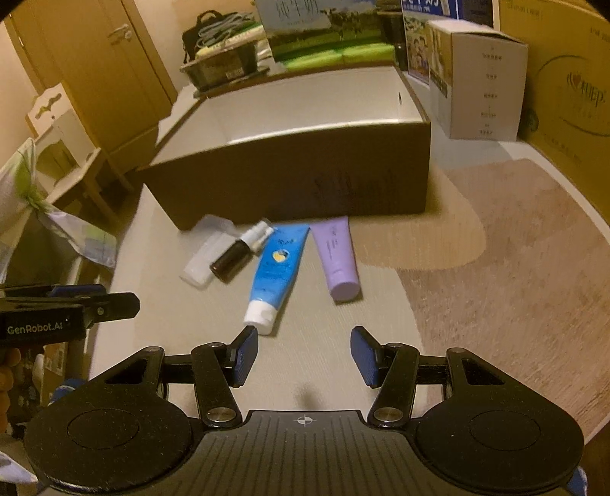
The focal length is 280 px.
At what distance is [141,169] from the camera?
29.9 centimetres

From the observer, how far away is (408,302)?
254mm

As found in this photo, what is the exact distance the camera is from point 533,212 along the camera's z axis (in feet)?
0.89

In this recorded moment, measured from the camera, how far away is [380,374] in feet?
0.30

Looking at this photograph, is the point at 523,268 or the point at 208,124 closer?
the point at 523,268

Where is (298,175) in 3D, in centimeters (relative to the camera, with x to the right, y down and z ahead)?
(-0.7, -9.3, 28.9)

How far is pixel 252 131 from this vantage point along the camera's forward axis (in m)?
0.50

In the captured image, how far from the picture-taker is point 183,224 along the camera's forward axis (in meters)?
0.38

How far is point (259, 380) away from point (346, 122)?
440 millimetres

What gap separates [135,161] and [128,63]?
754 mm

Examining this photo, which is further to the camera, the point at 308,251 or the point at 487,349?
the point at 308,251

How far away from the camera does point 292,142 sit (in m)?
0.26

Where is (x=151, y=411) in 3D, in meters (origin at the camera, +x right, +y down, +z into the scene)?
(-0.035, 0.034, 0.053)

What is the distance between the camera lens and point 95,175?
1.14 m

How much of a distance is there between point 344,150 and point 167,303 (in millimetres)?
268

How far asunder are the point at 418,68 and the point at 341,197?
50.9 centimetres

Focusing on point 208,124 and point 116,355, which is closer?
point 116,355

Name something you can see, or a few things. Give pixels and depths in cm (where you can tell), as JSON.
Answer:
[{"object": "purple tube", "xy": [337, 257], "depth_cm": 27.1}, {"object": "white carton", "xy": [480, 83], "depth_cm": 29.6}, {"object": "clear plastic case", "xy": [202, 259]}, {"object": "dark open box", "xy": [290, 180], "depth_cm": 29.6}, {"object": "small dark spray bottle", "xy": [239, 253], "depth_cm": 31.7}, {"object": "blue tube", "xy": [275, 270], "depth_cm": 29.5}]
